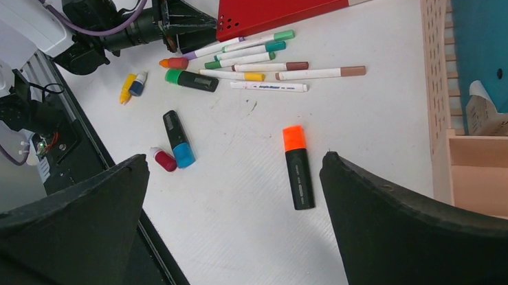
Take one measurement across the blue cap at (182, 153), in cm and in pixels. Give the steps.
Actual size ≈ 3.5 cm
Endpoints: (179, 144), (187, 165)
Apparent size = √((187 − 179)² + (165 − 144)²) = 22 px
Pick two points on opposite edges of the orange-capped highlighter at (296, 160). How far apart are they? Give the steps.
Actual size ≈ 10.5 cm
Endpoints: (291, 126), (305, 209)
Apparent size = √((305 − 291)² + (209 − 126)²) = 84 px
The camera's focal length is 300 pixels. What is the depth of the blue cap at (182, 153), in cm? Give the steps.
Distance = focal length × actual size ÷ apparent size = 300 × 3.5 ÷ 22 = 47.7 cm
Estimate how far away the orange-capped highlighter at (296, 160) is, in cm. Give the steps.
Distance = focal length × actual size ÷ apparent size = 300 × 10.5 ÷ 84 = 37.5 cm
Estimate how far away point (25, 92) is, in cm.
55.1
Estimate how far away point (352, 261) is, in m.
0.11
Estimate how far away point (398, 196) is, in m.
0.09
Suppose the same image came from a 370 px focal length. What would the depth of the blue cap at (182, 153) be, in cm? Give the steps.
Distance = focal length × actual size ÷ apparent size = 370 × 3.5 ÷ 22 = 58.9 cm
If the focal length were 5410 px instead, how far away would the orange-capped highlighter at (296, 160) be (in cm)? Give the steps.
Distance = focal length × actual size ÷ apparent size = 5410 × 10.5 ÷ 84 = 676.2 cm
